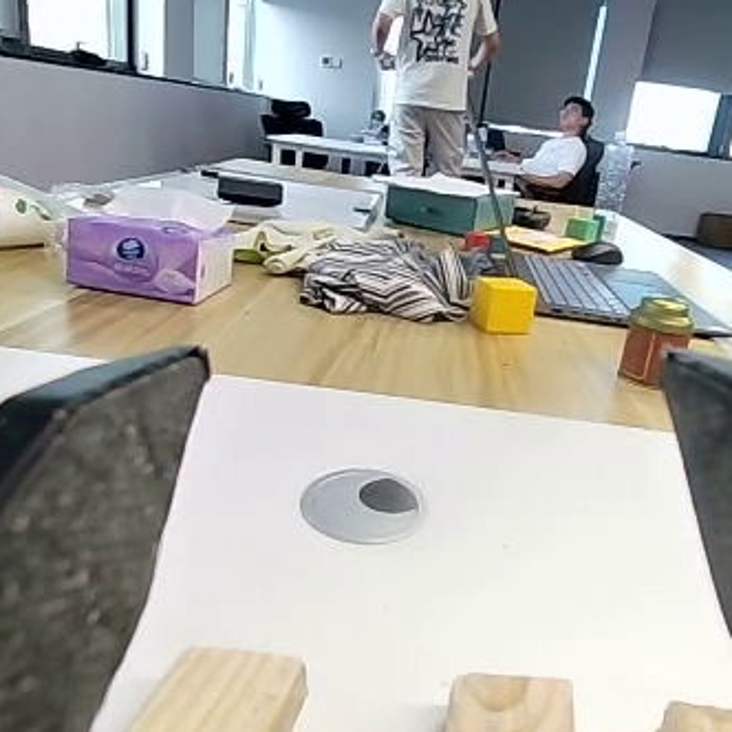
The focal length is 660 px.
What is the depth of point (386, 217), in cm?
115.2
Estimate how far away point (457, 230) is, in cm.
110.7
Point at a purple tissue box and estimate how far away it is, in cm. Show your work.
Position in the image: (135, 256)
Edge pixels: (143, 297), (154, 220)
Size in pixels = sqrt((154 - 143)^2 + (297 - 220)^2) = 78 px
Actual size ≈ 6.5 cm
Depth = focal length * actual size / size in pixels = 660 * 6.5 / 78 = 55.0 cm
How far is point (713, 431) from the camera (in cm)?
8.1
